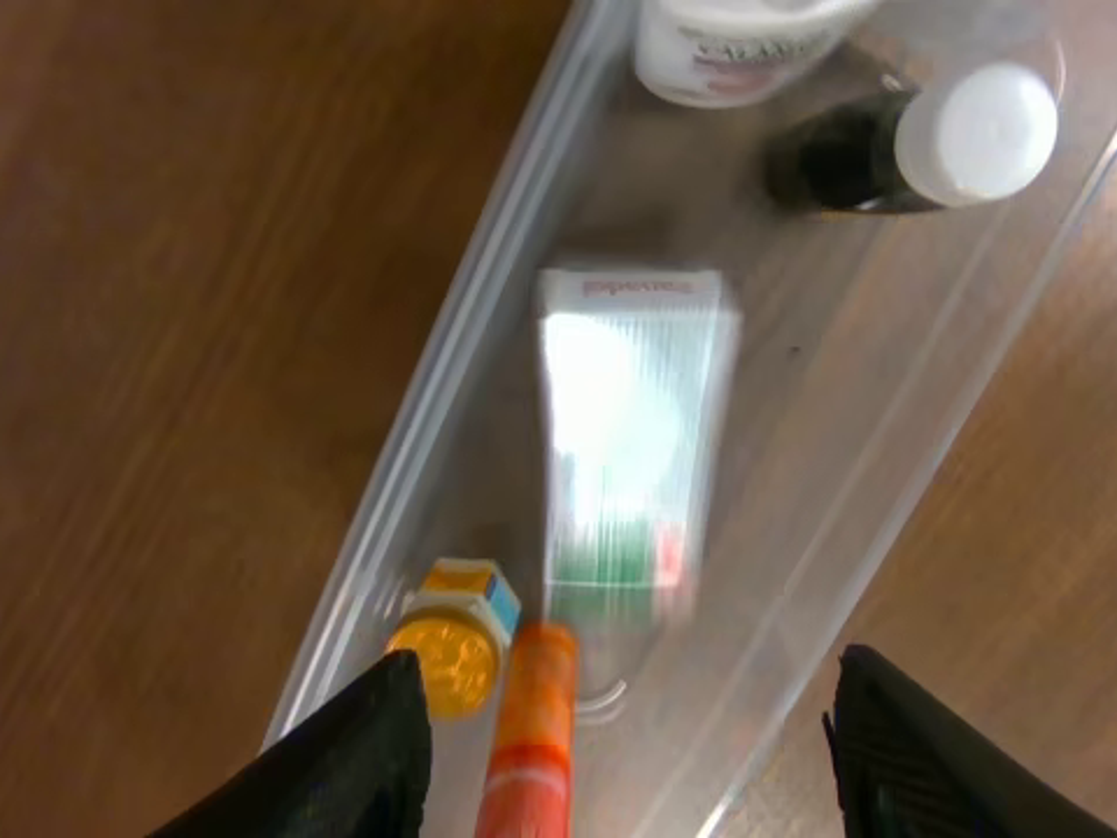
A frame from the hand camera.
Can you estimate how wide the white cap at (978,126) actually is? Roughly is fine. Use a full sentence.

The breadth of the white cap at (978,126) is about 3 cm.

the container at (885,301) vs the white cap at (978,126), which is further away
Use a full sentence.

Of the container at (885,301) and the white cap at (978,126), the camera is farther from the container.

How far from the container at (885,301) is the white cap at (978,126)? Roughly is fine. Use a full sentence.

Taking depth into account, the white cap at (978,126) and the container at (885,301) are 13 cm apart.

